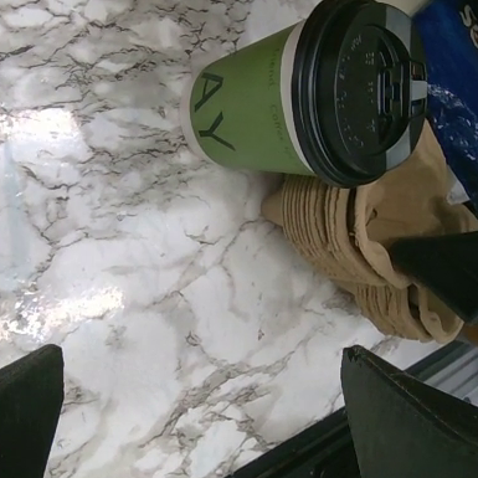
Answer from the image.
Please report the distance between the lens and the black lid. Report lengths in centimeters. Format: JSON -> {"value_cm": 22.7}
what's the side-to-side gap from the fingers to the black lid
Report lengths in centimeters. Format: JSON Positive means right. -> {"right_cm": 7.0}
